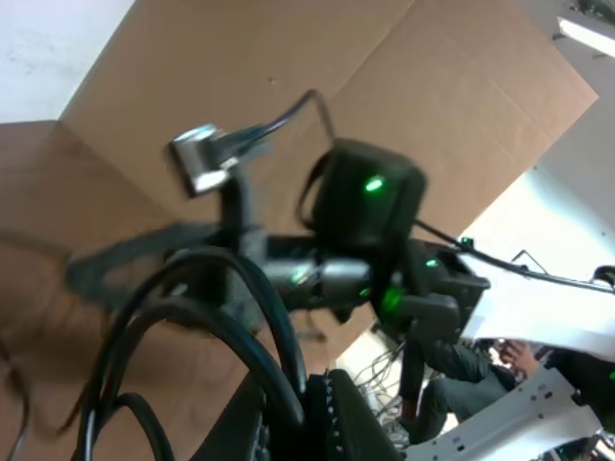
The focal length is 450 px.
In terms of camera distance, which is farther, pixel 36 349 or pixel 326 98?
pixel 326 98

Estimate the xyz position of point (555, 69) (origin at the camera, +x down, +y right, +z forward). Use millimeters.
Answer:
(-316, 486, 877)

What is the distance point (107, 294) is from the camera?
0.257 meters

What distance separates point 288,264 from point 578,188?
3.657 metres

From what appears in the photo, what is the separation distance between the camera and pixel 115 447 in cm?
46.3

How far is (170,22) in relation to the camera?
874mm

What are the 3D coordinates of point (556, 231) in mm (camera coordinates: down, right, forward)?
(6, 1893, 3394)

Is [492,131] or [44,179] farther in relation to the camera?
[492,131]

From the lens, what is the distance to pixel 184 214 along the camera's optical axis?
986 mm

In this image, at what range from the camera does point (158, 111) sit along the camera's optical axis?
0.923m

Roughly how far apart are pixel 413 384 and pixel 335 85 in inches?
59.65

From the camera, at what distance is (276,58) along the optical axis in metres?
0.885

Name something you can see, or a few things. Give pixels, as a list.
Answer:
- black cable [283,329]

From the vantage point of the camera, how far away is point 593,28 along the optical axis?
281.2 centimetres

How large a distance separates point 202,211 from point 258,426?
3.085 feet

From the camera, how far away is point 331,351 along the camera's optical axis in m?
1.017

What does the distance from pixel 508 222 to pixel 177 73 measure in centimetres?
308.5

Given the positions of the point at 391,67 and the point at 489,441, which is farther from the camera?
the point at 391,67
